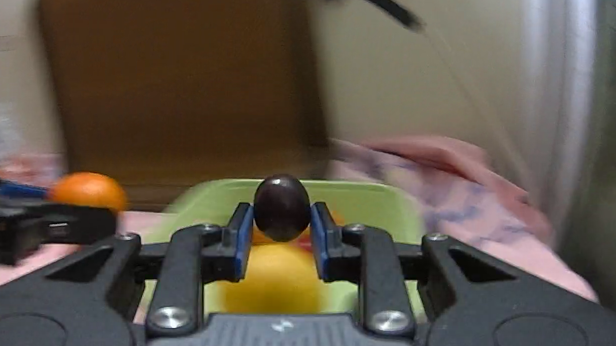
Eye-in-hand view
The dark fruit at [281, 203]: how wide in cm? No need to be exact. 2
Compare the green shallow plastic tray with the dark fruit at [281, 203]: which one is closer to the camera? dark fruit
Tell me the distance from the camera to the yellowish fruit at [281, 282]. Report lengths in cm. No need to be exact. 18
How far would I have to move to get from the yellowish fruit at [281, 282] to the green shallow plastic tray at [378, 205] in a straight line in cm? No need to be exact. 14
